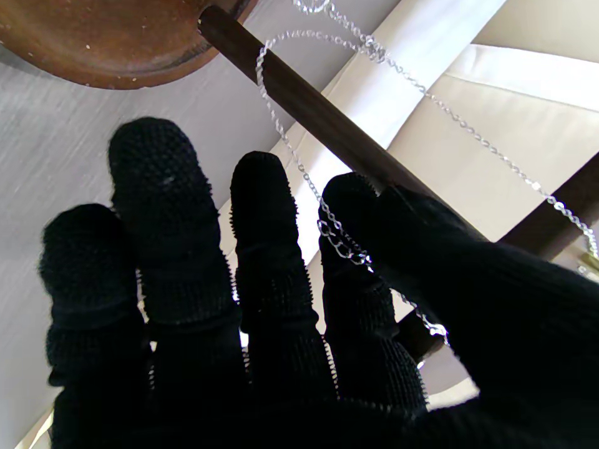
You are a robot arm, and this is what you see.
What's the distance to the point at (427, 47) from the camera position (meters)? 0.294 m.
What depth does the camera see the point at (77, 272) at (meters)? 0.068 m.
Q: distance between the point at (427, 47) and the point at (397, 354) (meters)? 0.276 m.
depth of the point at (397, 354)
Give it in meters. 0.107 m.
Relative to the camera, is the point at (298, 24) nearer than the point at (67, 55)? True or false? False.
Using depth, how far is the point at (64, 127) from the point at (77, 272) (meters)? 0.095 m.
